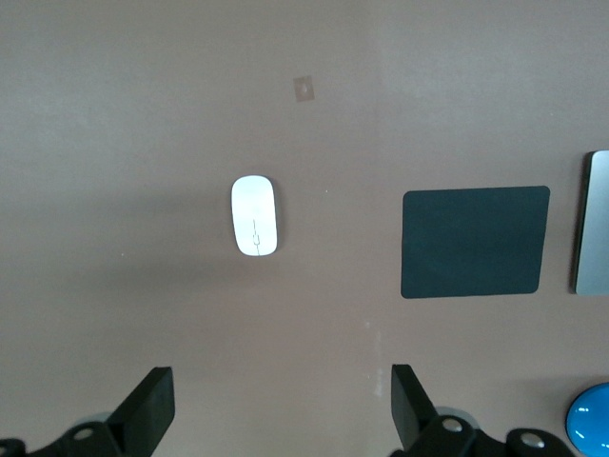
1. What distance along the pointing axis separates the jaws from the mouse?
35.4 centimeters or so.
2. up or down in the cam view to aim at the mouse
Up in the wrist-cam view.
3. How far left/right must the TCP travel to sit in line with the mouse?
I'd say 6.2 centimeters left.
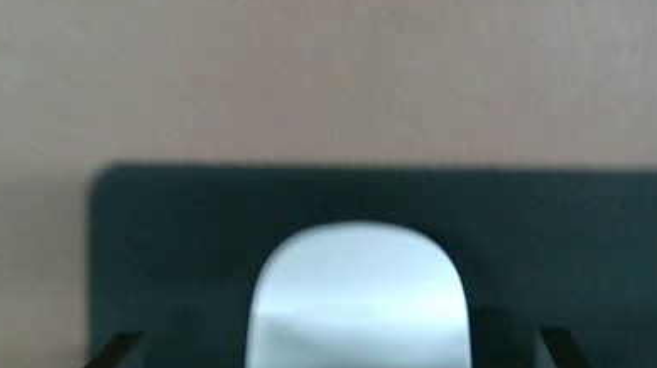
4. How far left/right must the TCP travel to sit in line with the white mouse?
I'd say 0.3 centimeters right.
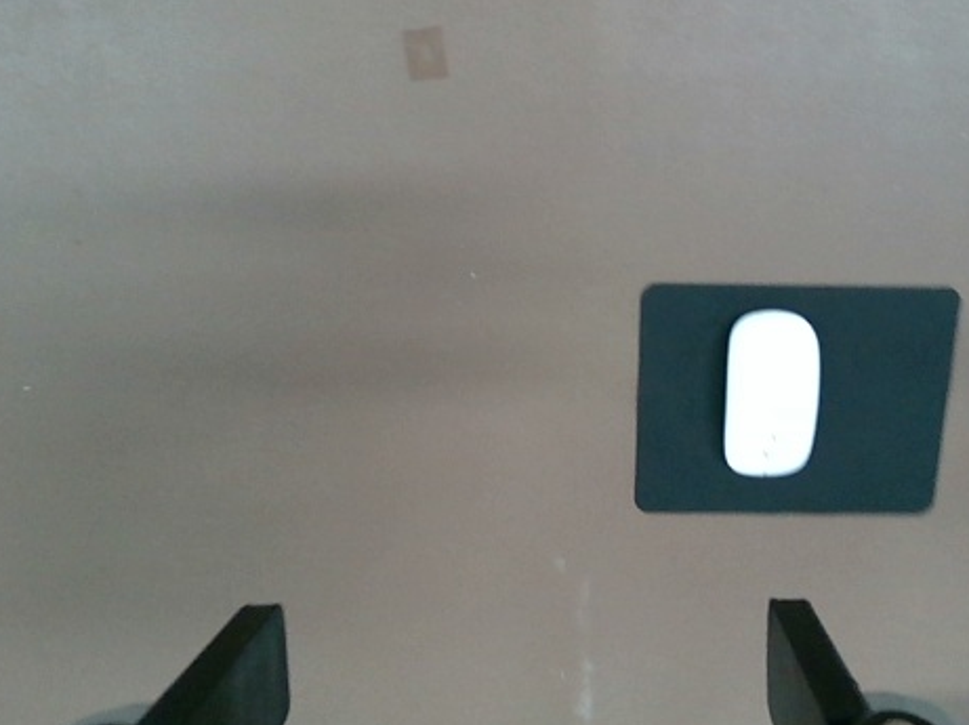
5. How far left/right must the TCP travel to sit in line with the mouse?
I'd say 13.4 centimeters right.
